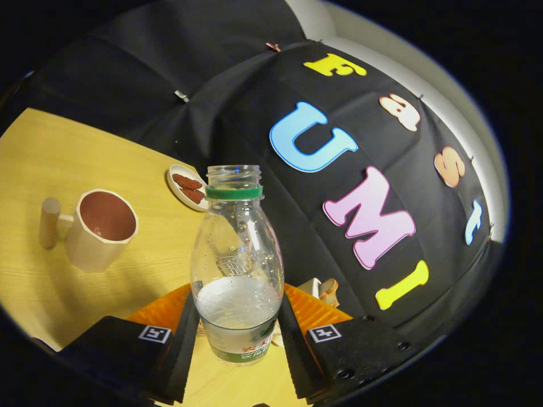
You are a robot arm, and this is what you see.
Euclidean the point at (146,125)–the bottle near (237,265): 120.3 cm
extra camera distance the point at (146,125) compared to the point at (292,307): 74.4 cm
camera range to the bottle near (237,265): 9.2 cm
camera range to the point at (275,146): 75.1 cm
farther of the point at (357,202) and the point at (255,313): the point at (357,202)
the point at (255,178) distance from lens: 9.9 cm
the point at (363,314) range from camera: 59.1 cm
